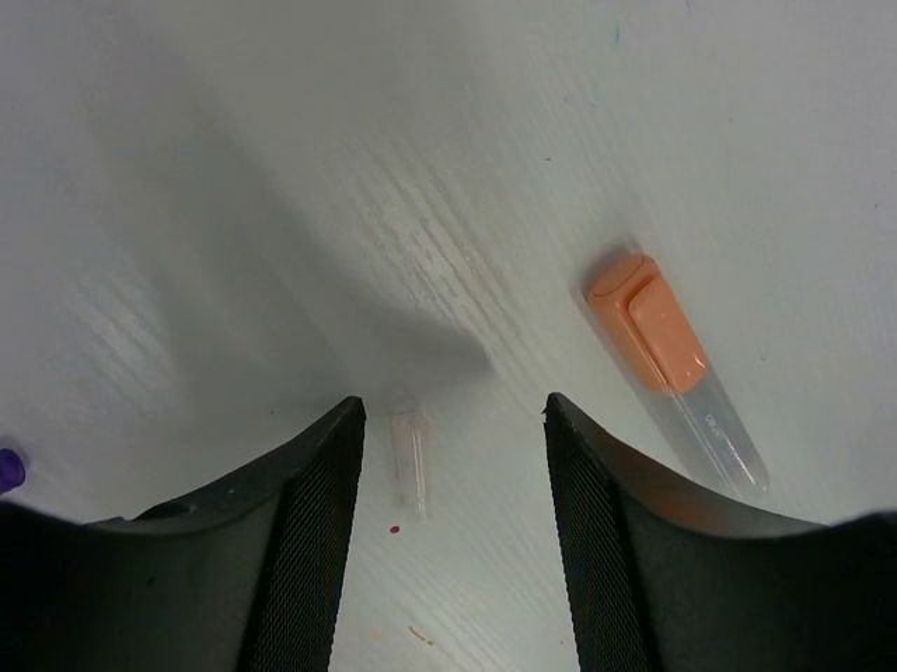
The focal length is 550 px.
For this image, determine the depth of the orange cap. Measure in cm. Digits only.

15.8

Check whether the width of the orange cap is under 3.2cm.

yes

